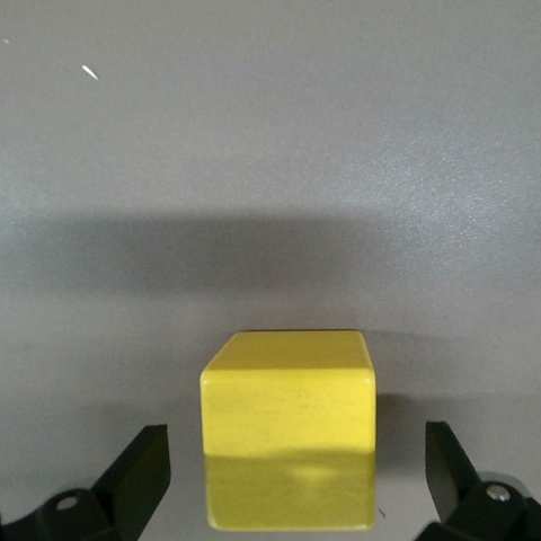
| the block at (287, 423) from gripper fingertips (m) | 0.046 |
